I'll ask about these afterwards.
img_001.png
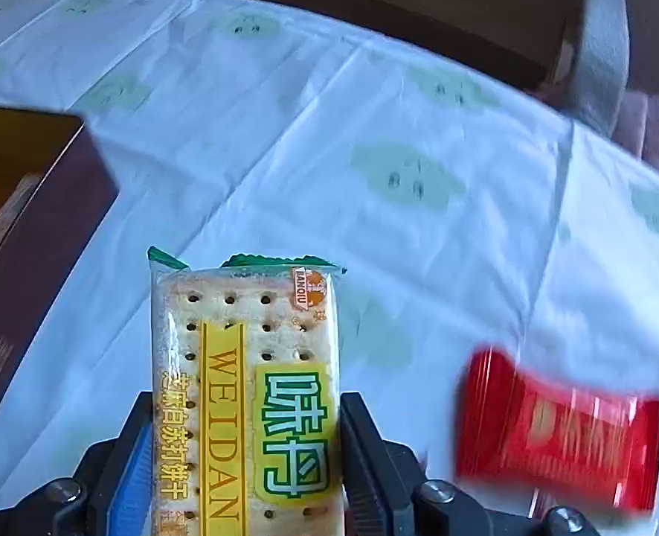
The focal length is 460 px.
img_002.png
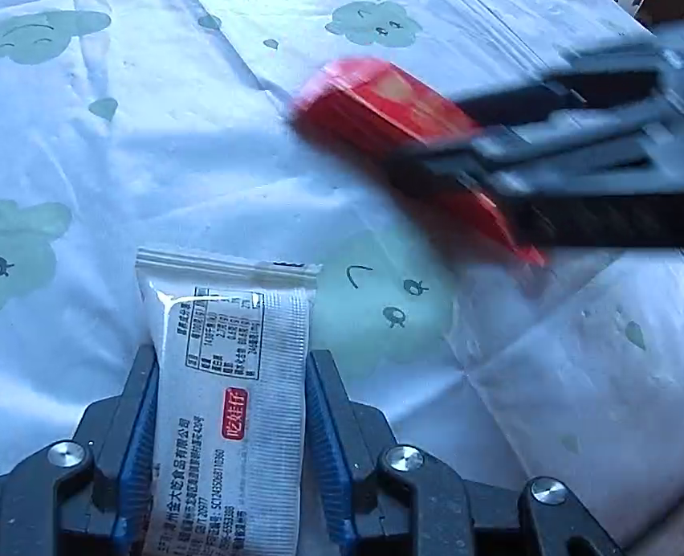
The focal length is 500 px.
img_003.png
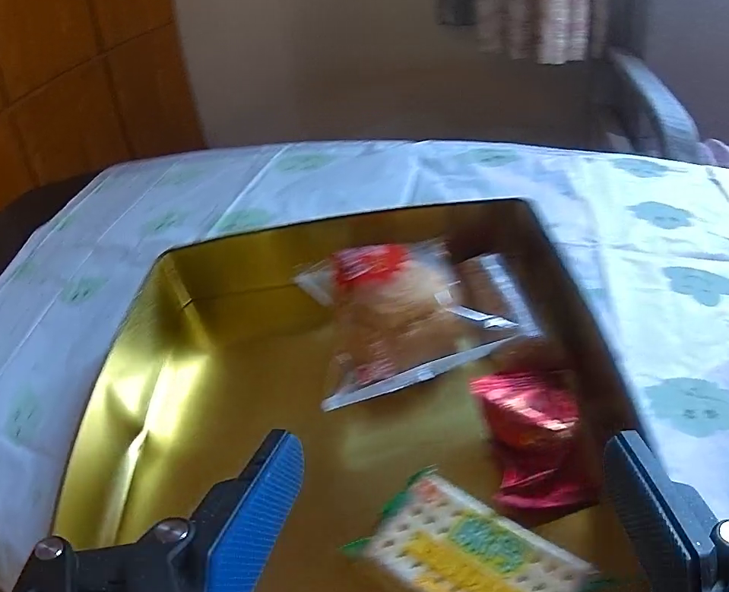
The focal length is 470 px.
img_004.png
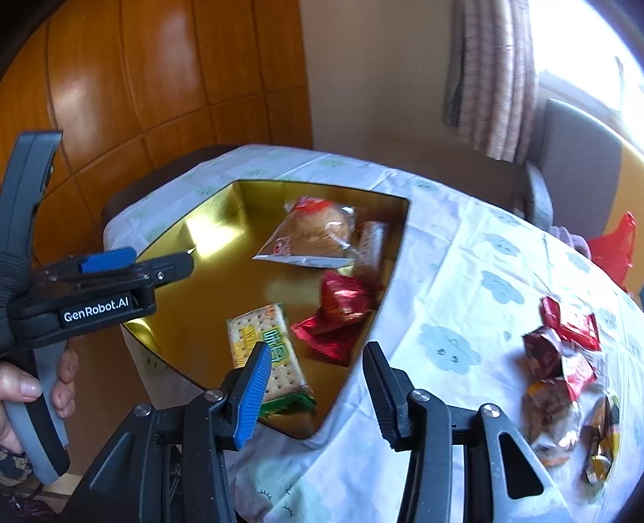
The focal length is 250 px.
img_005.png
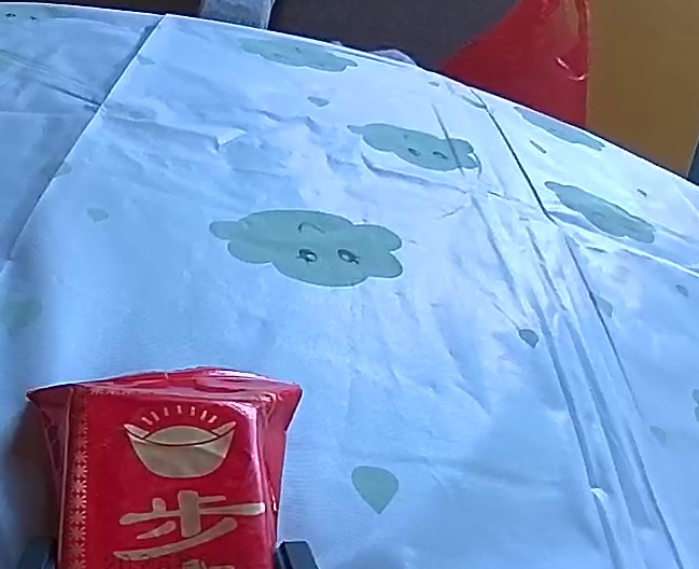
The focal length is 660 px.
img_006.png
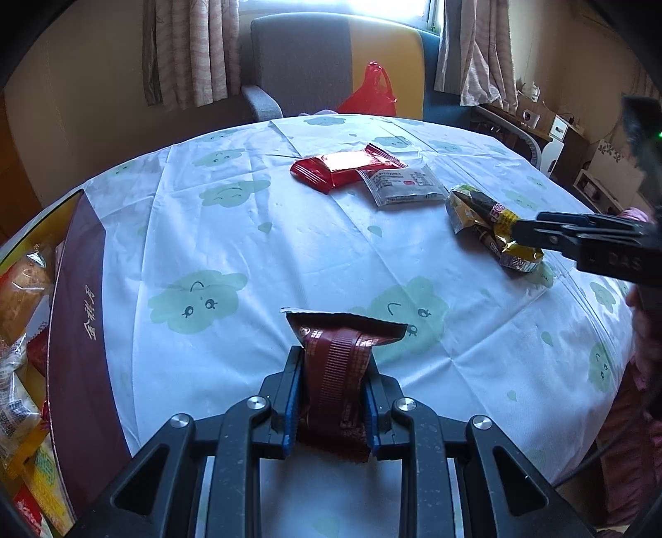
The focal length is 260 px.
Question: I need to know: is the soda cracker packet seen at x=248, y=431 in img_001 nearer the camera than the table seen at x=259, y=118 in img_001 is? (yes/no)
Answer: Yes

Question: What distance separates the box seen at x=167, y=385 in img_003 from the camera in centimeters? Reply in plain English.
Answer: It's roughly 30.5 centimetres from the lens.

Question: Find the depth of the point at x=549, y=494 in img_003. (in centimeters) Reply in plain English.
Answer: It's 19.0 centimetres away.

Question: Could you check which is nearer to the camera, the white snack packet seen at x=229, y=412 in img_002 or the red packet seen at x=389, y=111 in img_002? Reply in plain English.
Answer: It looks like the white snack packet is nearer.

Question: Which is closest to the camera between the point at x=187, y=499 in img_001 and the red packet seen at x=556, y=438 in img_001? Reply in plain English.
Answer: That would be the point at x=187, y=499 in img_001.

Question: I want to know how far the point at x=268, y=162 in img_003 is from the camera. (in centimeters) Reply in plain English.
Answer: It's 54.8 centimetres away.

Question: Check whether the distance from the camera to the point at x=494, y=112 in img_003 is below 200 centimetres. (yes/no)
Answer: Yes

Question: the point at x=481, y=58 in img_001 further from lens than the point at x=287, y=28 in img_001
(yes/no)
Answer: Yes

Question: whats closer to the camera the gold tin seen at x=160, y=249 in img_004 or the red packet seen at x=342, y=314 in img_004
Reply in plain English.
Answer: The red packet.

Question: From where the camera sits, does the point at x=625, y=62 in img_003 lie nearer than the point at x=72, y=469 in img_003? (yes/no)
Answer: No

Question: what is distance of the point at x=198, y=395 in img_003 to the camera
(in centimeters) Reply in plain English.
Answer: Approximately 29.5 centimetres.

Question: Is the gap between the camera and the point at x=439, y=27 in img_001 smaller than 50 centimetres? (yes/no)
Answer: No

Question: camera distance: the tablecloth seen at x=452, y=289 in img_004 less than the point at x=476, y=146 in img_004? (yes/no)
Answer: Yes

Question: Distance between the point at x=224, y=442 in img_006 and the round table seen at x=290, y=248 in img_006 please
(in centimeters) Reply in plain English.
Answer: About 13.9 centimetres.

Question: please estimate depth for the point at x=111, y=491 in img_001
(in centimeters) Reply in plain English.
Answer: Looks like 7.0 centimetres.

